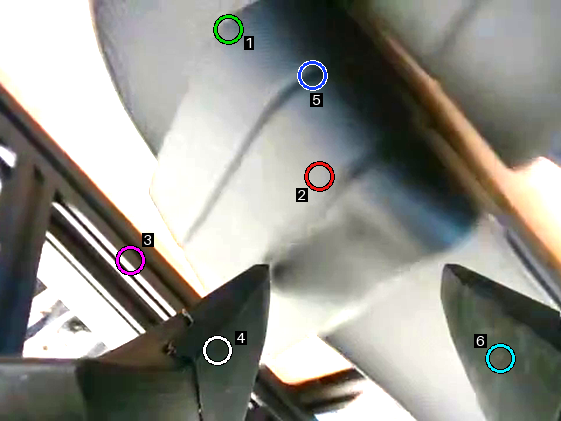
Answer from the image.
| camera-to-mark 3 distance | 9.9 inches |
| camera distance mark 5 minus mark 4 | 1.3 inches |
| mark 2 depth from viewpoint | 3.9 inches |
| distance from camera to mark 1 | 4.2 inches |
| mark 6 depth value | 2.6 inches |
